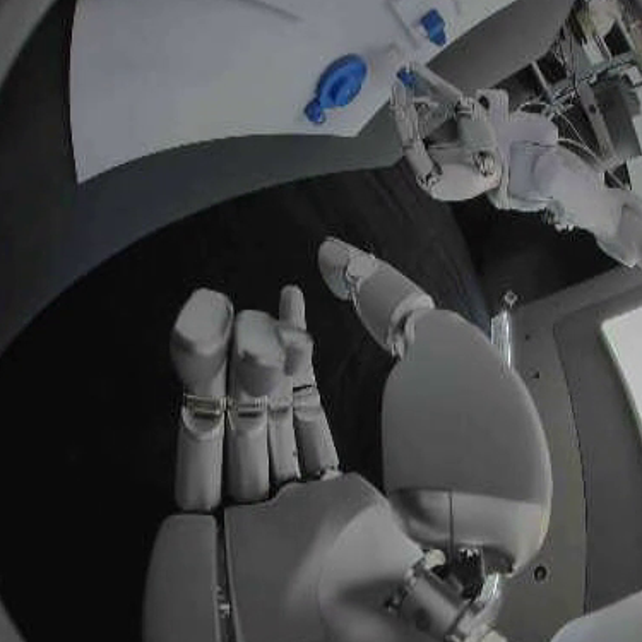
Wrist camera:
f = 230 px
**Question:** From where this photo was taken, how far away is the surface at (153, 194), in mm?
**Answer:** 184

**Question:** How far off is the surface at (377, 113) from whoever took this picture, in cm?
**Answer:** 34.4

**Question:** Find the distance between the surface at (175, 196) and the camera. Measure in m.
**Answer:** 0.213

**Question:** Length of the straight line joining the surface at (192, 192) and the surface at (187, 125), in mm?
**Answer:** 93

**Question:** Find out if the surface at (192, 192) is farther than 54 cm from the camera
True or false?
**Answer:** False

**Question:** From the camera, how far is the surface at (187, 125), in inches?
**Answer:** 5.8

